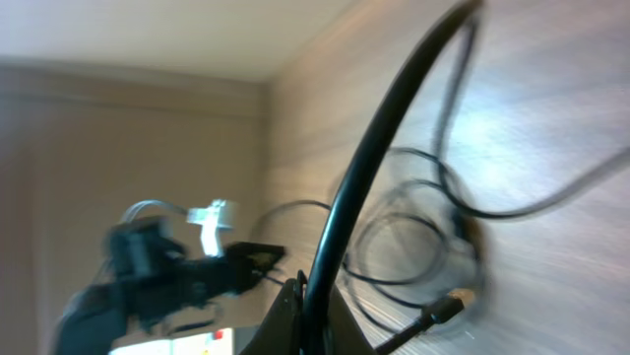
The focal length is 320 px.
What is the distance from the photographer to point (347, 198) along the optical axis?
7.2 centimetres

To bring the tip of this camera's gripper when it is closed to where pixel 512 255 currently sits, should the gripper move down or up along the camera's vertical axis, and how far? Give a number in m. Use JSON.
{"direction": "down", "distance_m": 0.044}

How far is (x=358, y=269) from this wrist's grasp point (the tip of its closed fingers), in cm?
47.8

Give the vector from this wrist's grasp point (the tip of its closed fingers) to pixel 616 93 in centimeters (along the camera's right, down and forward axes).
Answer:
(23.4, -9.9, 14.8)

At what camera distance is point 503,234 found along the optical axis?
32.3cm

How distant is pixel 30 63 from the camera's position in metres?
0.78

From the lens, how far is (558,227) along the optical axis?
280 mm

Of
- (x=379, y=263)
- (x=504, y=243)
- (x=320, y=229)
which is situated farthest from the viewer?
(x=320, y=229)

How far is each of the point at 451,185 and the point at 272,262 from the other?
262 mm

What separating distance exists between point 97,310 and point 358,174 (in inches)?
15.17

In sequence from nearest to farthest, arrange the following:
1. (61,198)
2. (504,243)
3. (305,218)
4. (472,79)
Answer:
1. (504,243)
2. (472,79)
3. (305,218)
4. (61,198)

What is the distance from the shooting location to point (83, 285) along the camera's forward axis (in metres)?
0.83

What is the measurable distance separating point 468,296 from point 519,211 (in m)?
0.12

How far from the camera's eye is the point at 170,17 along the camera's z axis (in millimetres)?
606

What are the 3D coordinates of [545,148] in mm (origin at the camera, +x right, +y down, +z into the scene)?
(212, -26, 287)

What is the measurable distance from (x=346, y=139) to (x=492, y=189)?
28.4 centimetres

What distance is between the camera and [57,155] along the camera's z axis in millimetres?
797

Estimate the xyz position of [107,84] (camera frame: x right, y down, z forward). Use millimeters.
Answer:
(-545, -247, 845)

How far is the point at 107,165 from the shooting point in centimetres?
84.6

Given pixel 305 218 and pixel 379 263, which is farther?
pixel 305 218

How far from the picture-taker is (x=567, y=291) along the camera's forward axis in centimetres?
27.5

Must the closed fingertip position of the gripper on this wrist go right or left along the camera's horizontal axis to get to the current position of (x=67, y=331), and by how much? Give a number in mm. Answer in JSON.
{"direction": "left", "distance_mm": 252}

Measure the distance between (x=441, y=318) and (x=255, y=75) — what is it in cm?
81.3

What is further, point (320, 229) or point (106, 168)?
point (106, 168)

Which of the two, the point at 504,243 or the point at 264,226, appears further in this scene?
the point at 264,226

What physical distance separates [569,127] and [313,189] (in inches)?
18.74

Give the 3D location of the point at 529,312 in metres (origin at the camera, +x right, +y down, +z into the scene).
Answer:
(0.209, 0.130, 0.304)
